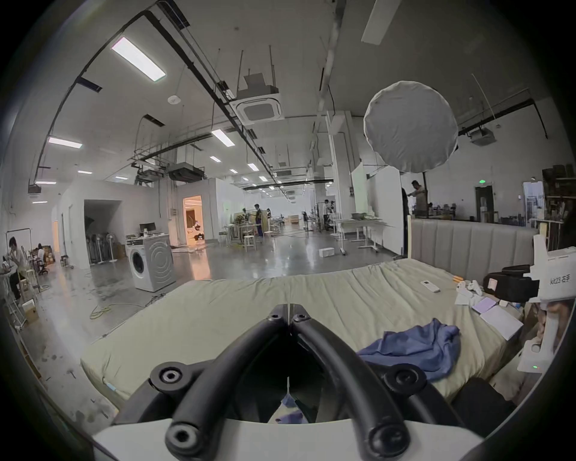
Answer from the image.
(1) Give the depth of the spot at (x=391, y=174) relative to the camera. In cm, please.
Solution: approx. 279.2 centimetres
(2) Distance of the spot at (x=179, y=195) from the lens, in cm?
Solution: approx. 716.4 centimetres
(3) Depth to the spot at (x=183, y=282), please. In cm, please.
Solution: approx. 260.2 centimetres
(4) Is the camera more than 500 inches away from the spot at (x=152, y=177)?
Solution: nope
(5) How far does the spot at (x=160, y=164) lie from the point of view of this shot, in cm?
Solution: approx. 608.8 centimetres
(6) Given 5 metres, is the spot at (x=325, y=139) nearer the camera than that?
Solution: nope
